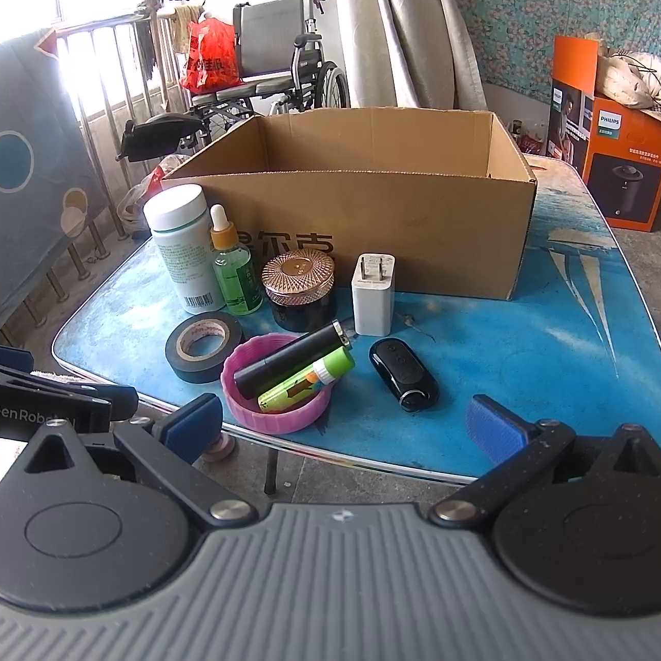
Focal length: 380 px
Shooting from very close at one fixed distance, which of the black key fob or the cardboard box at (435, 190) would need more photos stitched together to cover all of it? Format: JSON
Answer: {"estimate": "the cardboard box"}
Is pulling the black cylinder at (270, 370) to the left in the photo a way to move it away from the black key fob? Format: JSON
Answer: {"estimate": "yes"}
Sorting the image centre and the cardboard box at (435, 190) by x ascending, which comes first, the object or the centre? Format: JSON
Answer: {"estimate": "the centre"}
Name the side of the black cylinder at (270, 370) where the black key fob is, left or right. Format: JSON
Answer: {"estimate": "right"}
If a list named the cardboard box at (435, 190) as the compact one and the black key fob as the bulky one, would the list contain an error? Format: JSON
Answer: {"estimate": "yes"}
